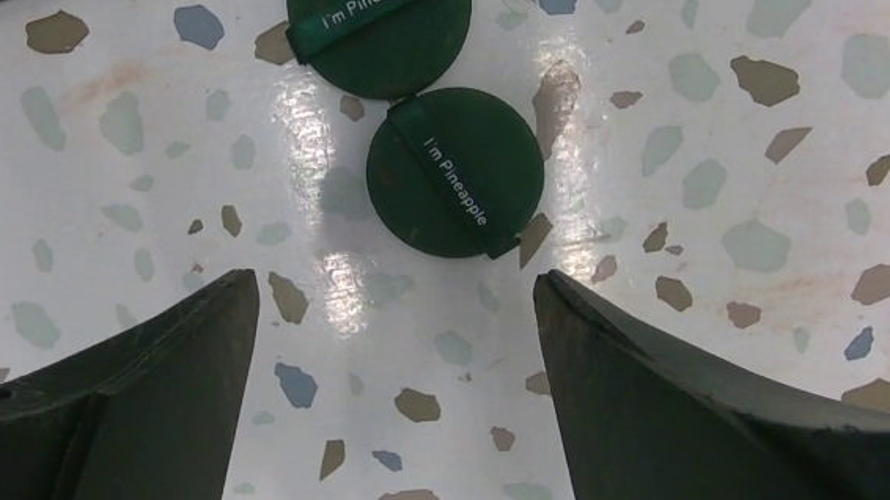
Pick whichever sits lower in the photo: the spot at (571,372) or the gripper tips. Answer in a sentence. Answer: The spot at (571,372) is lower in the photo.
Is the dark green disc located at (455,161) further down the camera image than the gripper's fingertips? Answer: No.
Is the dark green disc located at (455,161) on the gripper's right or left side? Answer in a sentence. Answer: To grasp the dark green disc located at (455,161), the jaws have to slide right.
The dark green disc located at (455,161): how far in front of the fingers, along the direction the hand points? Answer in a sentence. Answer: The along-axis distance from the fingertips to the dark green disc located at (455,161) works out to 4.3 cm.
